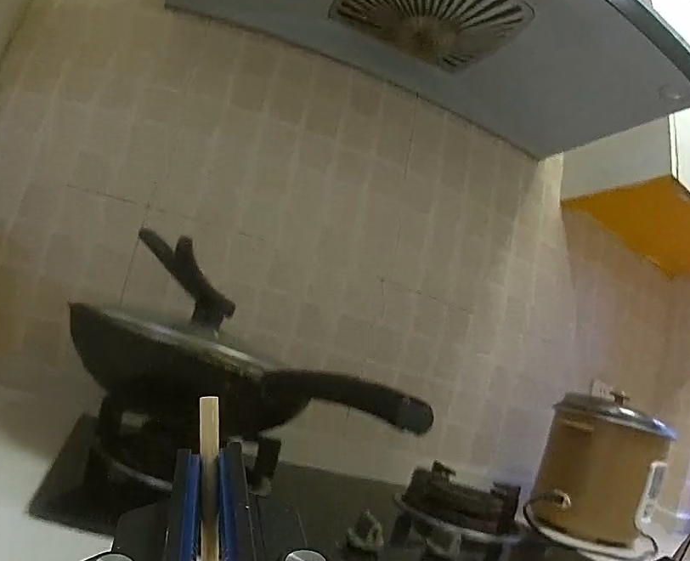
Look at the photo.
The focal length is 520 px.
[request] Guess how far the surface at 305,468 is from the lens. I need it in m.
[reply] 0.79 meters
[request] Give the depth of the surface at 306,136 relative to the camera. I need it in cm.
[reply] 97 centimeters
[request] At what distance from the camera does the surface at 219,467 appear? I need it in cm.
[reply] 11 centimeters
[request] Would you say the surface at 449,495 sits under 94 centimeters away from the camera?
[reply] yes
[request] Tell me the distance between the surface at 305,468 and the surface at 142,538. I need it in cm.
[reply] 76 centimeters
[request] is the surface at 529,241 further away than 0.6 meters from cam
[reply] yes
